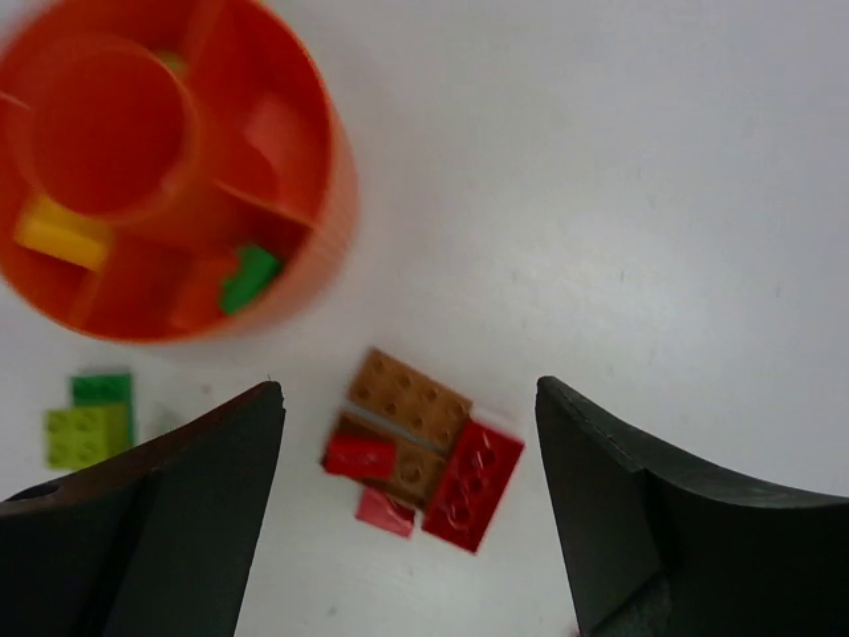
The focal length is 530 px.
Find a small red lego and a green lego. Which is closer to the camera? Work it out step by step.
Small red lego: pixel (479, 470), depth ≈ 27.5 cm
Green lego: pixel (260, 266), depth ≈ 22.3 cm
Depths: 22.3 < 27.5
Answer: green lego
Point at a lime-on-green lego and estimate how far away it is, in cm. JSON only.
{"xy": [84, 437], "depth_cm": 27.0}
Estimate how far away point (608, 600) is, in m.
0.09
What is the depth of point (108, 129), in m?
0.20
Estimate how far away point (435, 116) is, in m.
0.30
